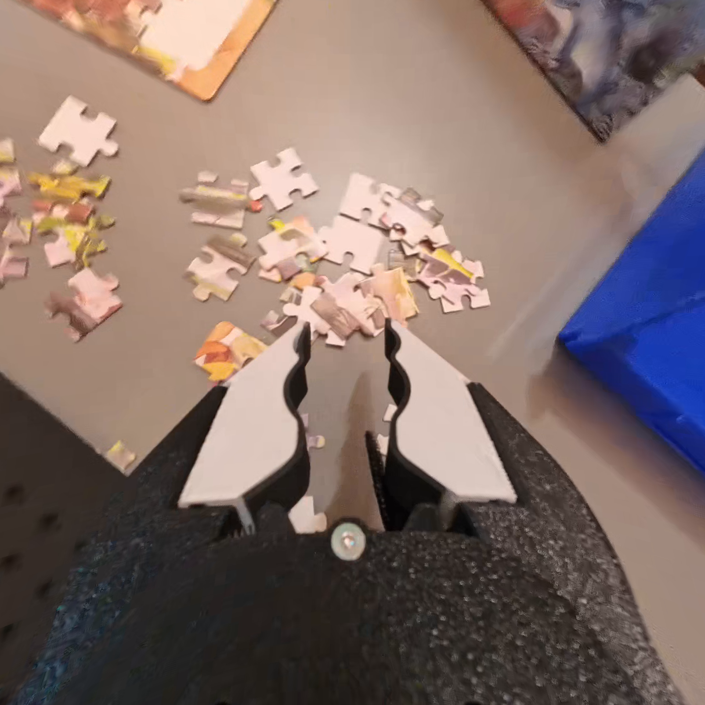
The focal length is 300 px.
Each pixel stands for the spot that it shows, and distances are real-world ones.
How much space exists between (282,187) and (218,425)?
0.175 meters

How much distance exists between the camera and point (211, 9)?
20.1 centimetres

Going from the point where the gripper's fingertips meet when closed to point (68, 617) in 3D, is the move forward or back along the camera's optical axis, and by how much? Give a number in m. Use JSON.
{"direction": "back", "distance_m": 0.106}

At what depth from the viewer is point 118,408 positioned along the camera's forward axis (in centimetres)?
17.3

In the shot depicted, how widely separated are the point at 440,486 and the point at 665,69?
0.986ft

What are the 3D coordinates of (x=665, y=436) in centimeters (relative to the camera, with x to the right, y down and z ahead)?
(18.7, 5.0, 17.7)

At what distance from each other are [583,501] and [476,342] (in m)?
0.150

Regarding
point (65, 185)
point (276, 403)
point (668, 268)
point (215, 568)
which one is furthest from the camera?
point (65, 185)

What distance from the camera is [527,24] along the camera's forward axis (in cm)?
21.8

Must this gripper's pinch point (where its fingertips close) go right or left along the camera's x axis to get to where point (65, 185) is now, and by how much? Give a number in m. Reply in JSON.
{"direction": "left", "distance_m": 0.173}

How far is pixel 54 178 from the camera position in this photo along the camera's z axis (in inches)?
7.08

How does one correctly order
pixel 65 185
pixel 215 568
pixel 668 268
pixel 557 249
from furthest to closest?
pixel 557 249 > pixel 65 185 > pixel 668 268 > pixel 215 568

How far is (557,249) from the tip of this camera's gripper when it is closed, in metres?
0.174

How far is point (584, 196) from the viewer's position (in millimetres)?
223

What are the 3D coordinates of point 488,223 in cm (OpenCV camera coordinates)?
(9.8, -9.3, 21.2)

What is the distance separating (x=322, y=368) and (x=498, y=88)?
0.814 feet

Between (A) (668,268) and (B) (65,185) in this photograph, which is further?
(B) (65,185)

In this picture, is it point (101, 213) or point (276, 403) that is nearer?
point (276, 403)

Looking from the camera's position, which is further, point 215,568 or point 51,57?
point 51,57

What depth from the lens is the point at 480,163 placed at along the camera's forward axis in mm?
216

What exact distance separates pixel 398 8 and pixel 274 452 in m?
0.320

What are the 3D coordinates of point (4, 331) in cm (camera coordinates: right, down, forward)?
(-20.0, -1.2, 17.0)

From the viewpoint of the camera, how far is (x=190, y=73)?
0.196 m

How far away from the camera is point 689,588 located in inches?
7.83

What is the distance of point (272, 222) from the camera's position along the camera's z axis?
0.193m

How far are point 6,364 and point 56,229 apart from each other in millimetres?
84

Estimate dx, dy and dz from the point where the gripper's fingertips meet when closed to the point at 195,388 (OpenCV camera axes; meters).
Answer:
(-0.094, 0.037, 0.026)
